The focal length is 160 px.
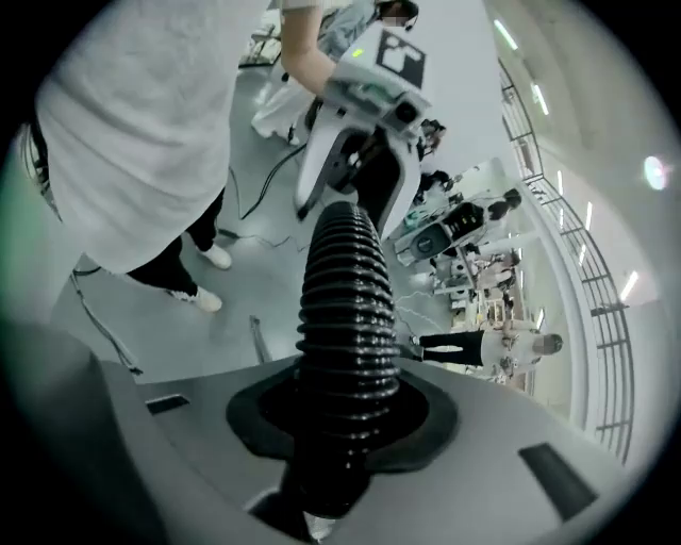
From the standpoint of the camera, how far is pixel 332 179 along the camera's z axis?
1783 mm

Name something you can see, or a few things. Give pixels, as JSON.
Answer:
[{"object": "hose", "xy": [346, 286]}]

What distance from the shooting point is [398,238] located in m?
2.445

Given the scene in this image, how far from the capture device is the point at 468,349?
4.881 ft

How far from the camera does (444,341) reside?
183.5 cm

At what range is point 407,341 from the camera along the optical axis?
217.3 cm

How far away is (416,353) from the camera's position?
1506 millimetres

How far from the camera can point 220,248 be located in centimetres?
94.5
